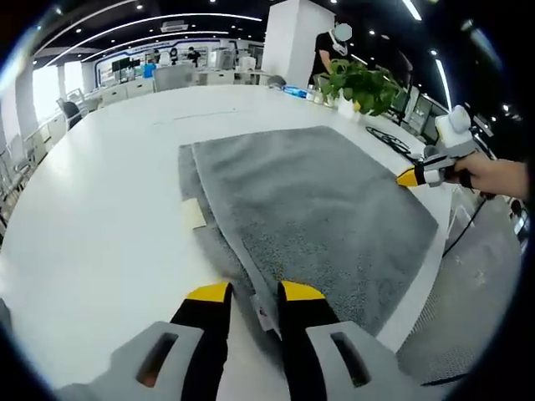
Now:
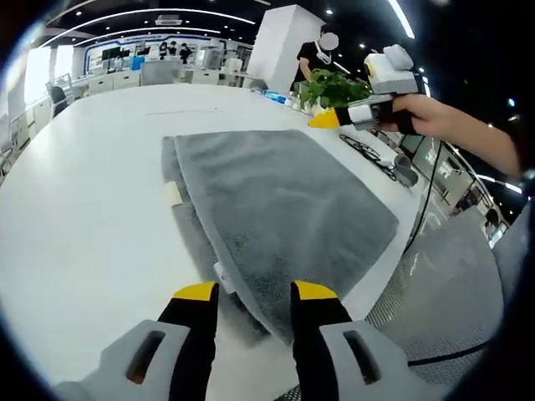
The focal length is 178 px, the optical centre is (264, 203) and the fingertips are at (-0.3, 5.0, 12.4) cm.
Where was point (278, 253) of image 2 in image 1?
[320, 274]
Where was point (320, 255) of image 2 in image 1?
[363, 269]
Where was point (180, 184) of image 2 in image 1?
[201, 200]
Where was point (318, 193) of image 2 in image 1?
[356, 196]
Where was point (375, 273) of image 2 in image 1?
[418, 286]
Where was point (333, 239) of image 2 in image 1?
[377, 251]
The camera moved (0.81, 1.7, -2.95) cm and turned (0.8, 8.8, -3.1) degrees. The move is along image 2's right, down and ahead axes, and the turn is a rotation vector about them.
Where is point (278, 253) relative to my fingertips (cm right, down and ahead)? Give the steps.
In image 1: (320, 274)
Lens distortion: too large to triangulate
Estimated depth ~ 17.3 cm
Right of the camera ~ 1.5 cm
Down from the camera ~ 5.0 cm
Offset = (right, down, depth) - fingertips = (1.5, 5.0, 17.3) - (-0.3, 5.0, 12.4) = (1.8, 0.0, 4.9) cm
Between the fingers? no
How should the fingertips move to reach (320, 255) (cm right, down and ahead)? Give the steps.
In image 1: (363, 269)
Lens distortion: too large to triangulate
Estimated depth ~ 18.6 cm
Right of the camera ~ 6.3 cm
Down from the camera ~ 5.7 cm
Offset = (right, down, depth) - fingertips = (6.3, 5.7, 18.6) - (-0.3, 5.0, 12.4) = (6.6, 0.7, 6.2) cm
Between the fingers? no
